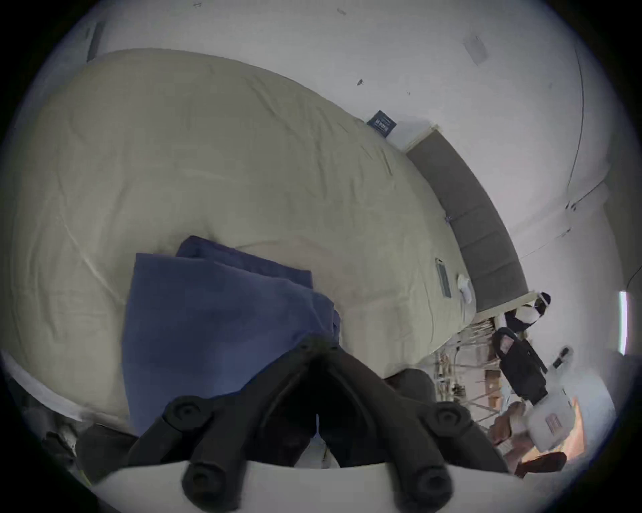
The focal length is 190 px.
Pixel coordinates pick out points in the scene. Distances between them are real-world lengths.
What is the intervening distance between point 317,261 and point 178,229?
182 mm

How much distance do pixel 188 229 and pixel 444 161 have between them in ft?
4.080

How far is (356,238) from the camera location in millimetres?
341

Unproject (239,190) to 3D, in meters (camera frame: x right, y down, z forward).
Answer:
(-0.109, -0.089, 0.229)

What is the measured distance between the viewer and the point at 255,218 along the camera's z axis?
0.229 m

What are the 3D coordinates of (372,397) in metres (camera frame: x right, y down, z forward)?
(0.018, 0.050, 0.054)

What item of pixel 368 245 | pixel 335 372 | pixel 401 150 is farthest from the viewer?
pixel 401 150

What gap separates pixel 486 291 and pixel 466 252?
0.214 metres

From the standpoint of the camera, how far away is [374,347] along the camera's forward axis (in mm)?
268

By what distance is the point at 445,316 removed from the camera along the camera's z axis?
482 millimetres

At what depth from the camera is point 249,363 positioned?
0.441ft

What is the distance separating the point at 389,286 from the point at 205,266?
0.314 metres

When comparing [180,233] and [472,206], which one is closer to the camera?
[180,233]

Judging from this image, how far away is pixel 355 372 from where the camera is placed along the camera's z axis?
0.231 ft

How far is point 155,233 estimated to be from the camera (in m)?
0.145

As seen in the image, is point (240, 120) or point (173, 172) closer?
point (173, 172)

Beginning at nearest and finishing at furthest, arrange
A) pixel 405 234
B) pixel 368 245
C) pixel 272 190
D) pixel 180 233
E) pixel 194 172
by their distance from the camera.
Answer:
pixel 180 233 < pixel 194 172 < pixel 272 190 < pixel 368 245 < pixel 405 234

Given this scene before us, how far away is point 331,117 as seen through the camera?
22.82 inches

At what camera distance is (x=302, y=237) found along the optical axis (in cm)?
26.4

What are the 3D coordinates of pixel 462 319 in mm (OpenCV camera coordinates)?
(542, 239, 574)

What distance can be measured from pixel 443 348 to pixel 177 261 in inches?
74.19

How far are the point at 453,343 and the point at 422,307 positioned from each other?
162.7 centimetres

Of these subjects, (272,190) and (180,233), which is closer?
(180,233)
